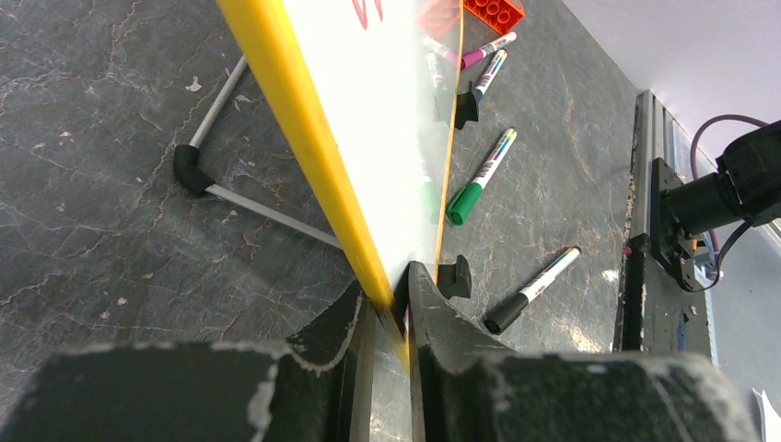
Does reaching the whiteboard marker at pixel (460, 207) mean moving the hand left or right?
Right
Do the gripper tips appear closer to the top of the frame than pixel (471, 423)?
Yes
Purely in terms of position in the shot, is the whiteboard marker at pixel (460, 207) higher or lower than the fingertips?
Higher
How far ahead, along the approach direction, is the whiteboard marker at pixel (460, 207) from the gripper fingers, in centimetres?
10.4 centimetres
